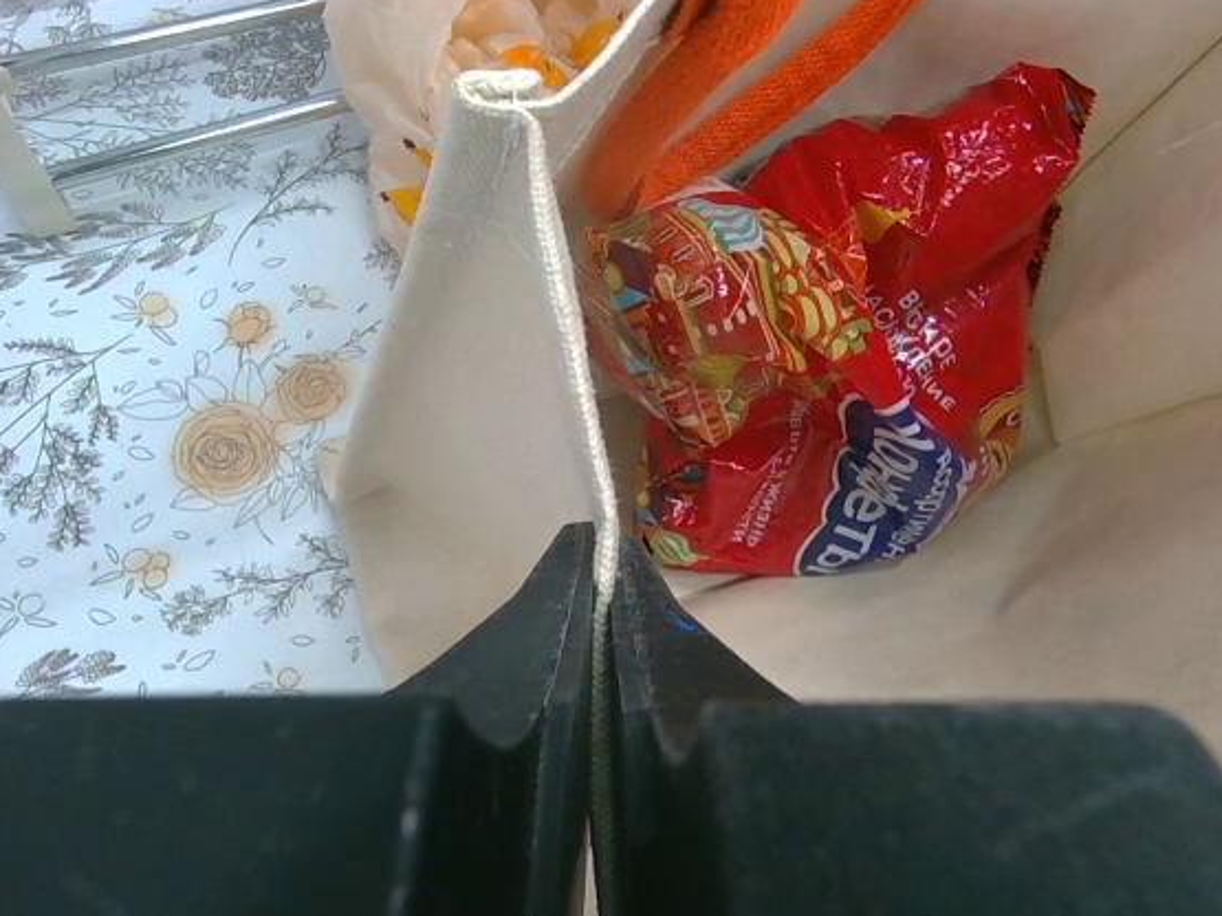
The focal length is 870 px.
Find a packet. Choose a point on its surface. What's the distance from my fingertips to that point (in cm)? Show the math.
Where the fingertips would meet: pixel (602, 550), depth: about 14.9 cm
Packet: pixel (815, 326), depth: about 24.6 cm
Ahead = object depth - fingertip depth = 24.6 - 14.9 = 9.7 cm
Right of the fingertips: about 6.0 cm
Down from the fingertips: about -5.2 cm
Total distance = sqrt(ahead^2 + right^2 + down^2) = sqrt(9.7^2 + 6.0^2 + (-5.2)^2) = 12.5 cm
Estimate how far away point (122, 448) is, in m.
0.329
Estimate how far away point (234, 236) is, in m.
0.368
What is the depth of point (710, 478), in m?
0.313
